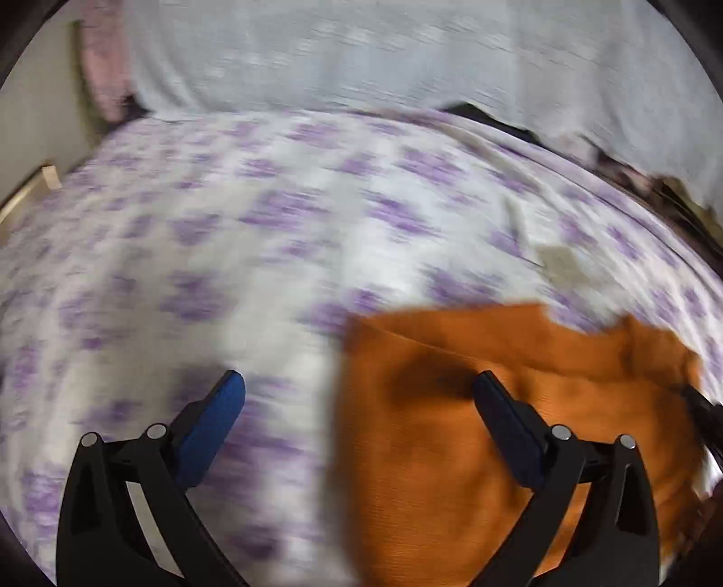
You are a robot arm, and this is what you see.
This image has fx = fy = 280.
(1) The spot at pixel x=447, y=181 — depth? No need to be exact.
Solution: approx. 24 cm
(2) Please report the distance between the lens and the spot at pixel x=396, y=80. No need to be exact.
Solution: approx. 37 cm
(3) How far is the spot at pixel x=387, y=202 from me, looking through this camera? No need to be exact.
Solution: approx. 21 cm
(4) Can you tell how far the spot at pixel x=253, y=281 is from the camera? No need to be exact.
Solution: approx. 15 cm
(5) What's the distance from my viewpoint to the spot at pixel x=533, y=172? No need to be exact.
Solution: approx. 26 cm
